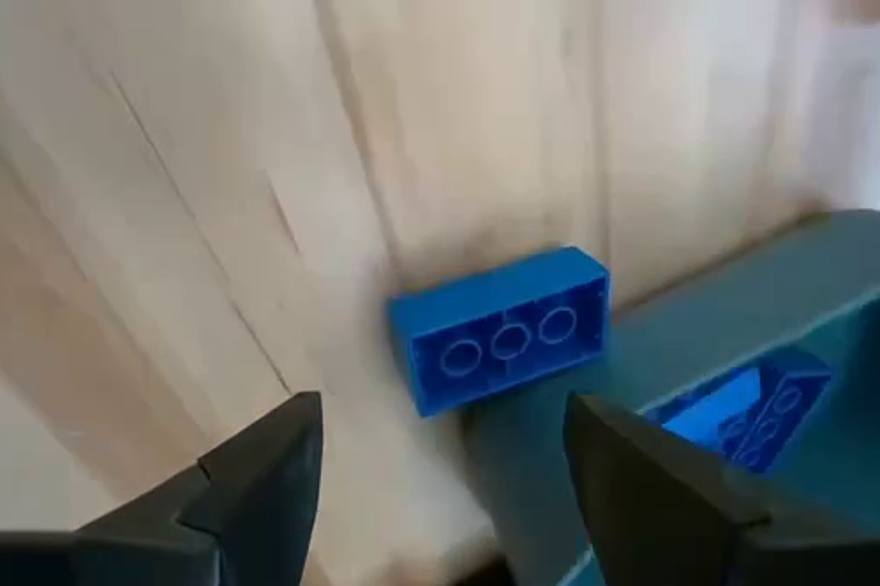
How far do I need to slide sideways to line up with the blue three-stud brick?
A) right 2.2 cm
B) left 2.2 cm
A) right 2.2 cm
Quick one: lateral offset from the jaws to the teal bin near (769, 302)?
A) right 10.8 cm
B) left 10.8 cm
A) right 10.8 cm
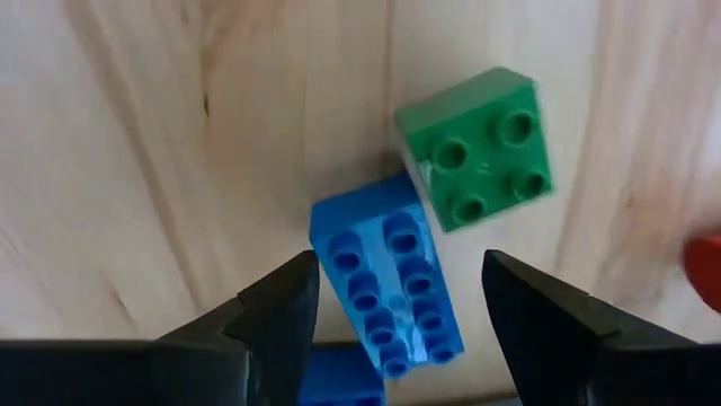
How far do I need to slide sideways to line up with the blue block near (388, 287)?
Left 0.4 cm.
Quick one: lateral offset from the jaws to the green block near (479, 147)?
Right 1.6 cm.
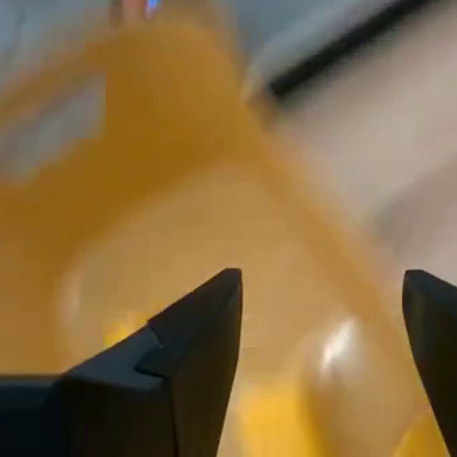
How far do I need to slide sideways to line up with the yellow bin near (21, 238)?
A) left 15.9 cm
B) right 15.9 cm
A) left 15.9 cm
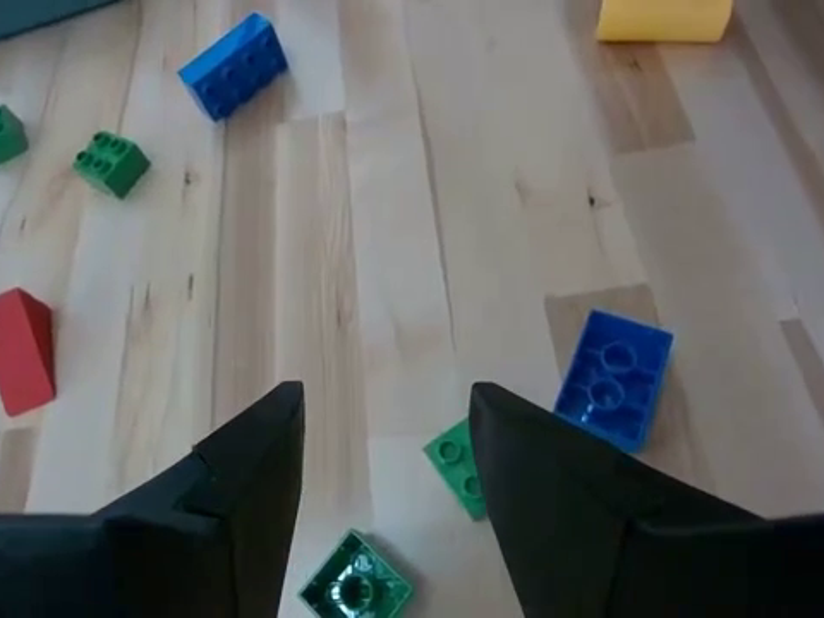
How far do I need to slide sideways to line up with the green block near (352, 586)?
Left 0.5 cm.
